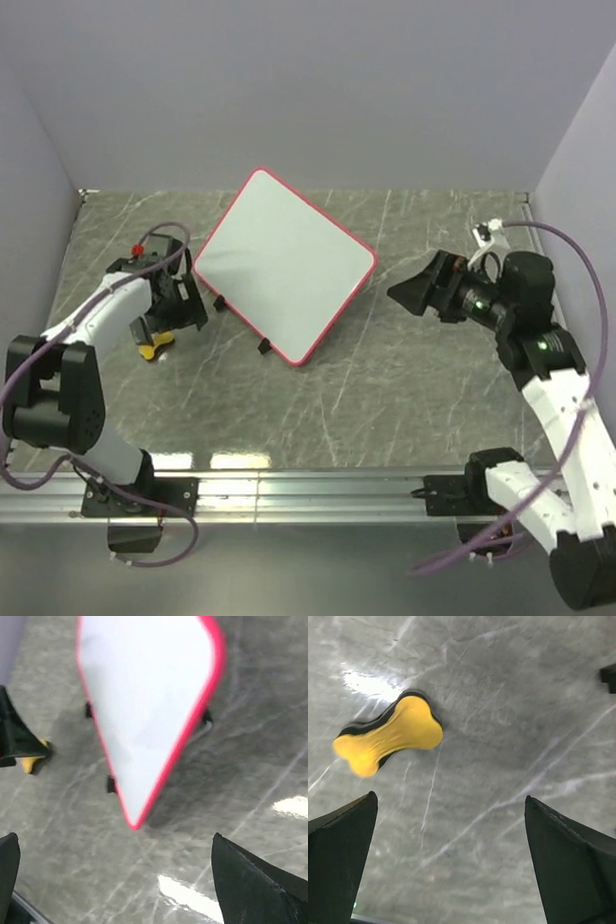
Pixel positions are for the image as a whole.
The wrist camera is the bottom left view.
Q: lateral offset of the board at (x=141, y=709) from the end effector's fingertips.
Right by 19 mm.

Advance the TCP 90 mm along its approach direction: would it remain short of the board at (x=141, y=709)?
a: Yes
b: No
a

